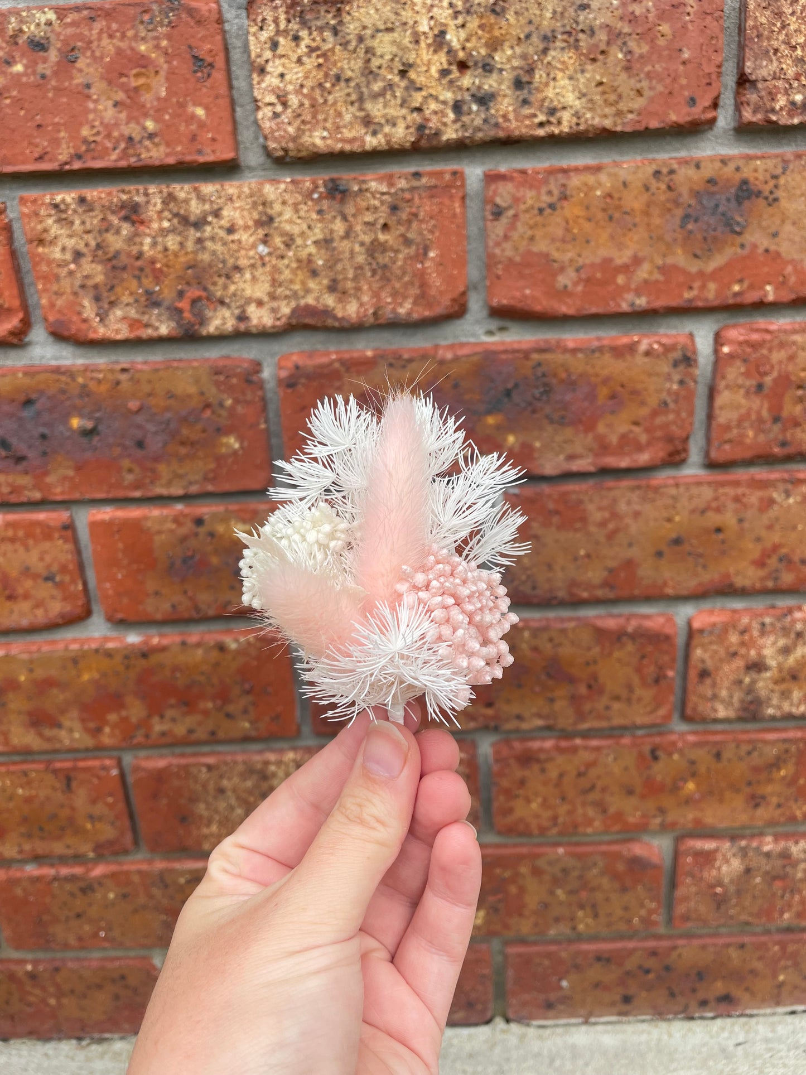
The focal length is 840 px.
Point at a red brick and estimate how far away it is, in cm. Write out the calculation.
Location: (249, 256)
Endpoints: (33, 265), (462, 246)
Size in pixels = √((462 - 33)² + (265 - 246)²) = 429 px
True size ≈ 23.0 cm
Distance = focal length × true size / size in pixels = 840 × 23.0 / 429 = 45.0 cm
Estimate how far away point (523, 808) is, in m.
0.54
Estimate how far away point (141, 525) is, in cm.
49.0
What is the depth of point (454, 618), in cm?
35.8
